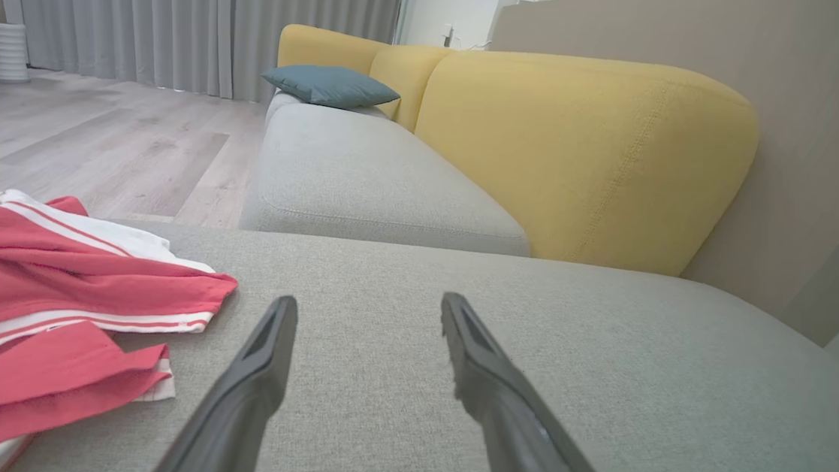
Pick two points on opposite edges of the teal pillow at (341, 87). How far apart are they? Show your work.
Real span ~ 65.4 cm
Edges: (262, 76), (398, 96)
Apparent span = sqrt((398 - 262)**2 + (96 - 76)**2) = 137 px
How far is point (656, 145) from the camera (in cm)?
59.8
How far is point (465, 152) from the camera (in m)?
1.135
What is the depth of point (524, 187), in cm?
84.0
